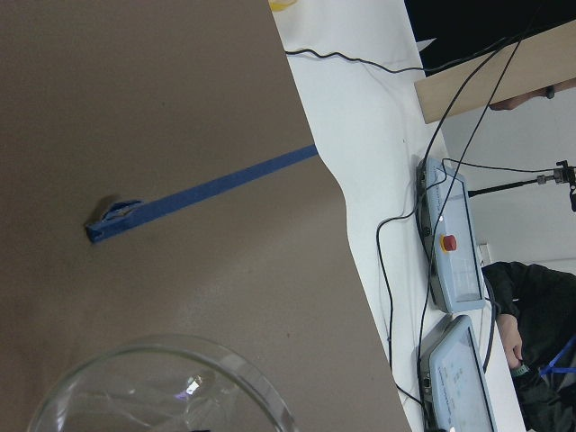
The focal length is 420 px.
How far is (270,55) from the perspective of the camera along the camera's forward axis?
0.35m

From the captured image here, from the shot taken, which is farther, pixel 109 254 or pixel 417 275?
pixel 417 275

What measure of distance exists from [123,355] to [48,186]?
9.1cm

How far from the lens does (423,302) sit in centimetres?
74.2

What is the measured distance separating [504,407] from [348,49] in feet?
2.88

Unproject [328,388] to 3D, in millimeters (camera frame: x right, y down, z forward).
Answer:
(32, 137, 335)

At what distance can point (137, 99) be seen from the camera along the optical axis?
0.807ft

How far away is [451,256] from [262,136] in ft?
1.95

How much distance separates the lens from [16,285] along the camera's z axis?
7.20 inches

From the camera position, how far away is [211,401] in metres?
0.23

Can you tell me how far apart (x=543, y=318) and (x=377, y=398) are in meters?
1.26

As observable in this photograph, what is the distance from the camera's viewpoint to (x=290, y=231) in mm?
332

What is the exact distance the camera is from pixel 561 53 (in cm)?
72.6

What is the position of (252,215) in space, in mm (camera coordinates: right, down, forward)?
(-26, -2, 303)

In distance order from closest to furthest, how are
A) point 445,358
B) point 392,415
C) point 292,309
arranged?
point 292,309, point 392,415, point 445,358

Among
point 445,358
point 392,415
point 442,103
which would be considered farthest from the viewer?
point 442,103

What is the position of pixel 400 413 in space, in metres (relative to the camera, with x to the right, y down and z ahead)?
(0.110, 0.193, 0.411)

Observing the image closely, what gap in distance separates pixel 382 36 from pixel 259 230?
25.57 inches

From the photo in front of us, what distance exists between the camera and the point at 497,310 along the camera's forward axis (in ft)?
4.36

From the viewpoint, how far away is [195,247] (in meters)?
0.26

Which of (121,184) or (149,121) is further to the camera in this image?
(149,121)

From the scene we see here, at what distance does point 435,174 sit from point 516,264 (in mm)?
912

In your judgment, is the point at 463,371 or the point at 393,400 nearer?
the point at 393,400
